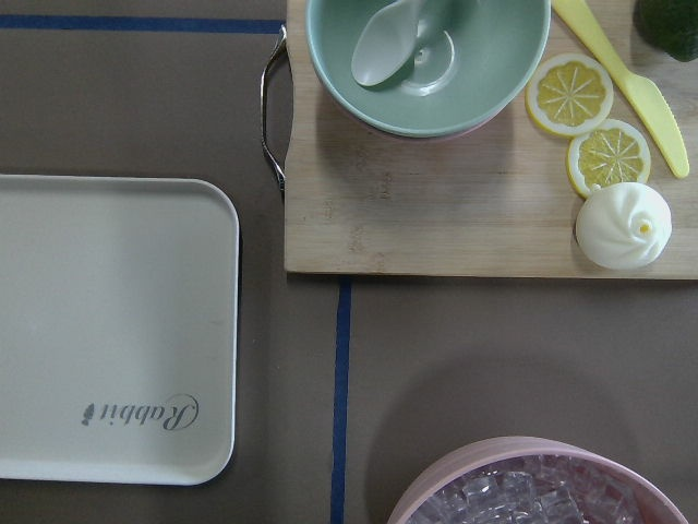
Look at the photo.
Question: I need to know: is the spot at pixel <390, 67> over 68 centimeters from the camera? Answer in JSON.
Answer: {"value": false}

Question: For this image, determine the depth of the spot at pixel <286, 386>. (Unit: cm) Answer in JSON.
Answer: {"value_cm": 37.3}

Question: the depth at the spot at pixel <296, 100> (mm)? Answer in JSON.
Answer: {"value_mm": 355}

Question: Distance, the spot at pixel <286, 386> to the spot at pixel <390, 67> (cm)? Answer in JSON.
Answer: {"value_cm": 23.4}

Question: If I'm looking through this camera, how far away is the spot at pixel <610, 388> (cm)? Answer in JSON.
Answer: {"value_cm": 36.7}

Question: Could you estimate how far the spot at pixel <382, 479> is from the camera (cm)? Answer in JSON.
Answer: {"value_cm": 37.2}

